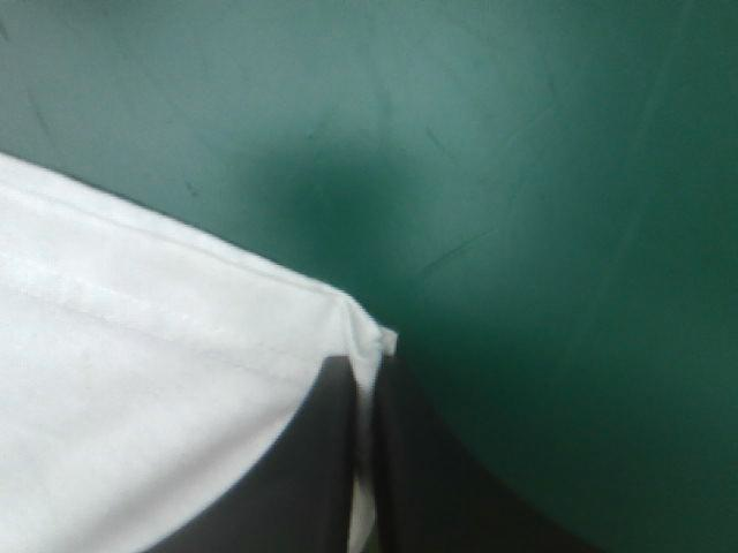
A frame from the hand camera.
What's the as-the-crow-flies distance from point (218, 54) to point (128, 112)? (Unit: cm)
Straight-line distance, point (218, 54) to point (128, 112): 2.0 centimetres.

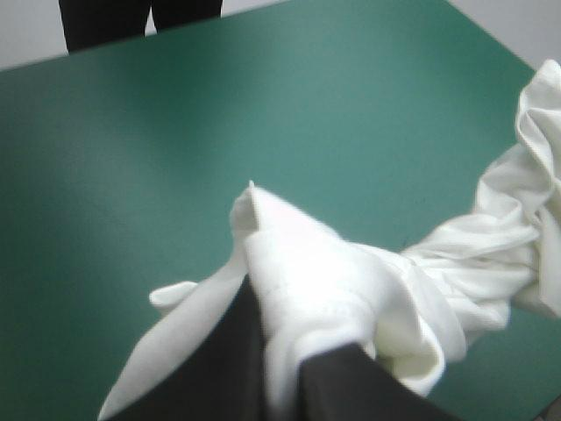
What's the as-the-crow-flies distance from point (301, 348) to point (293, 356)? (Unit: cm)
Straight-line distance, point (301, 348) to point (293, 356): 0.3 centimetres.

